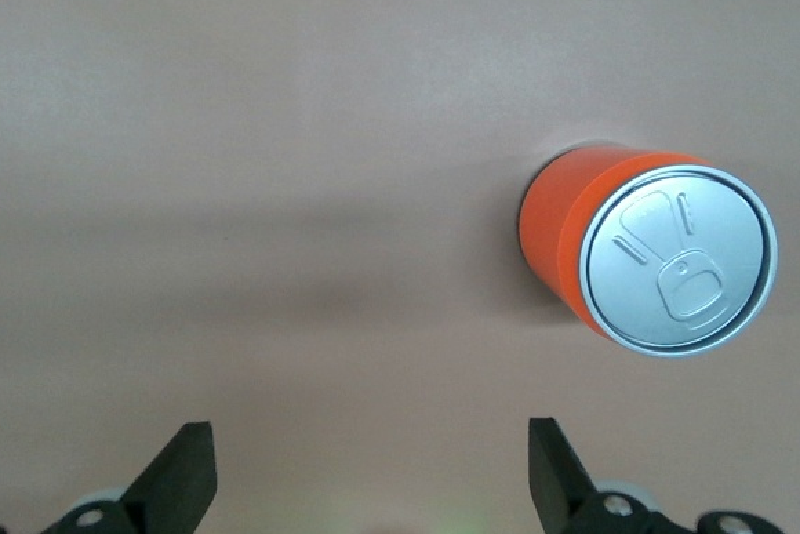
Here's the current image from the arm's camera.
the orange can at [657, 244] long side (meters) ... 0.25
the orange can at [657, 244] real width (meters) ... 0.16
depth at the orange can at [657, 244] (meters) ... 0.44
